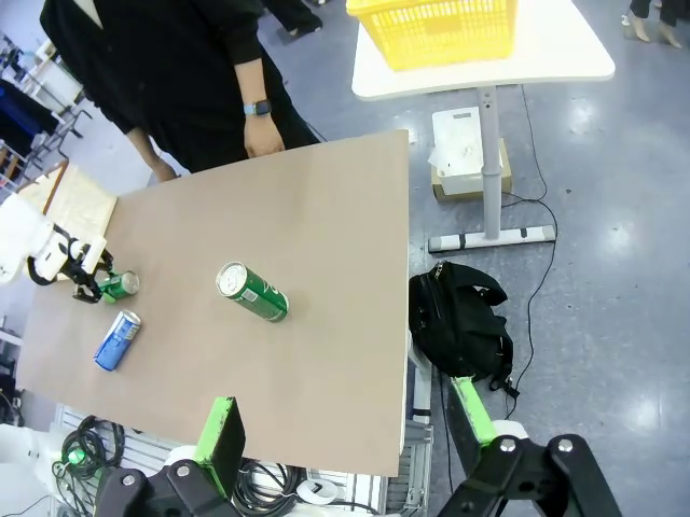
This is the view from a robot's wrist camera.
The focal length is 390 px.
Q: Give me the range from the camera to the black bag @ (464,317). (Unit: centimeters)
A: 107.0 cm or so.
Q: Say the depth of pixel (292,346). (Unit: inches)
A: Approximately 24.1 in.
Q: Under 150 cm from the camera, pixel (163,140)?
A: Yes
